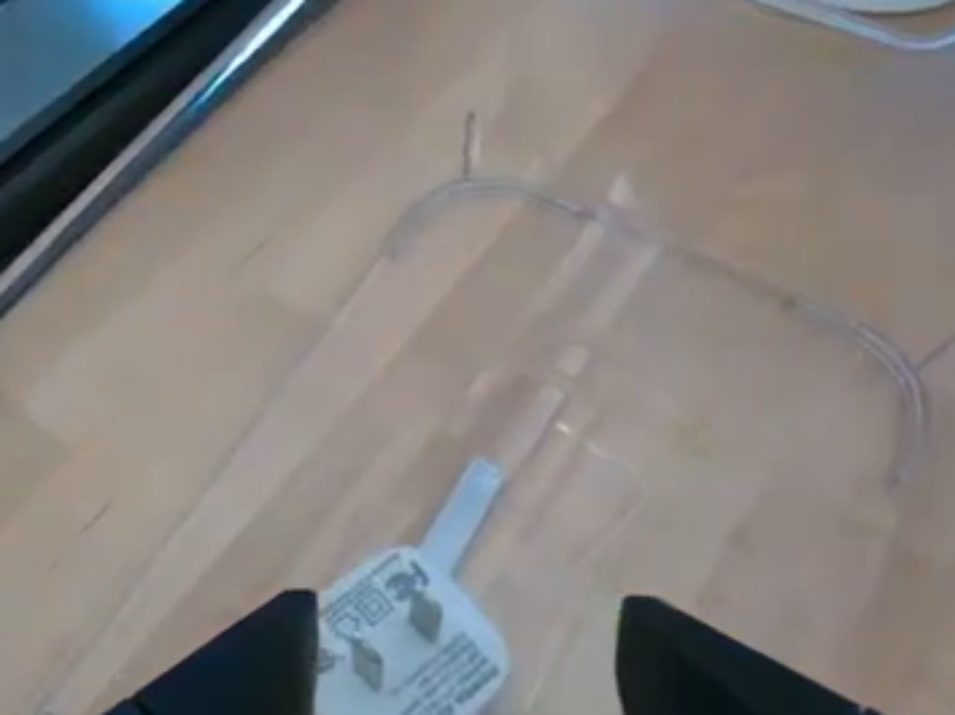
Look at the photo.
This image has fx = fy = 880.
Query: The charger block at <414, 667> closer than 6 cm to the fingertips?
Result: Yes.
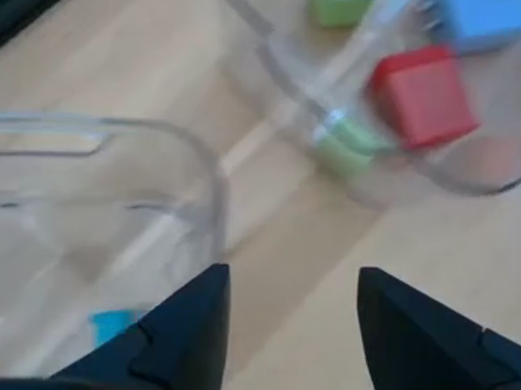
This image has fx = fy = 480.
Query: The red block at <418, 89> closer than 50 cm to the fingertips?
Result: Yes.
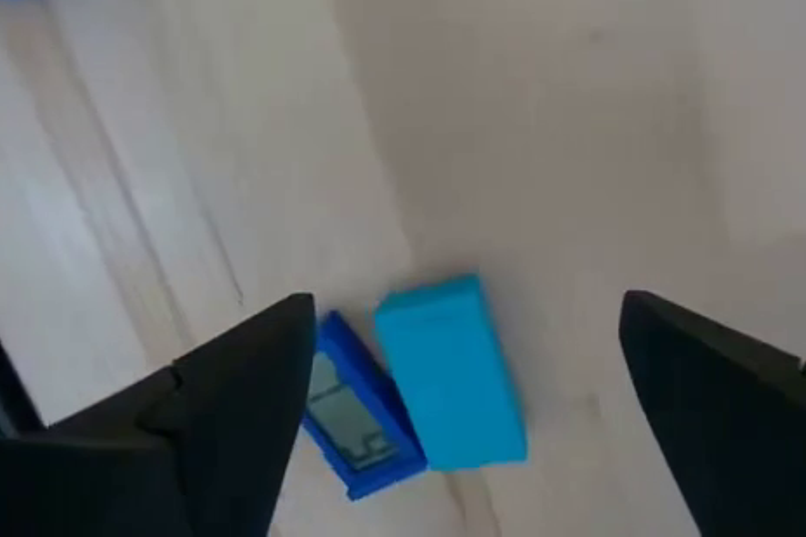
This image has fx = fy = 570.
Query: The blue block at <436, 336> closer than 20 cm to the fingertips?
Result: Yes.
